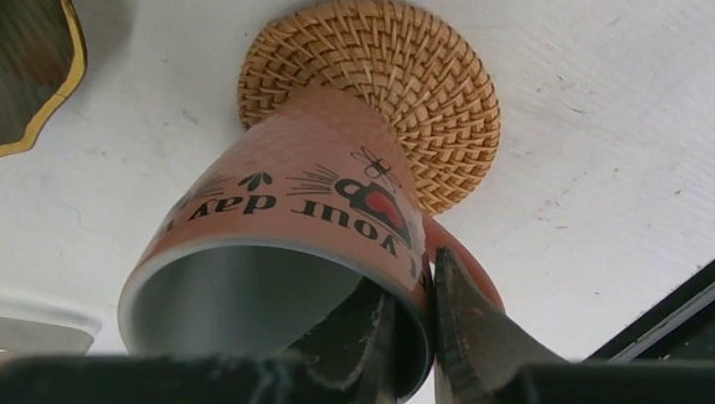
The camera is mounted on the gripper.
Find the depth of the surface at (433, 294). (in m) 0.113
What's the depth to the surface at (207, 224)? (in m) 0.109
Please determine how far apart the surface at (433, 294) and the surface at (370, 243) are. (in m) 0.018
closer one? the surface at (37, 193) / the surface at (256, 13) surface at (256, 13)
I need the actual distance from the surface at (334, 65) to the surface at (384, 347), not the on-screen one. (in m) 0.136
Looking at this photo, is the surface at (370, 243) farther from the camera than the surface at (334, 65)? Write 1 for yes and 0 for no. 0
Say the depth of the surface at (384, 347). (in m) 0.081
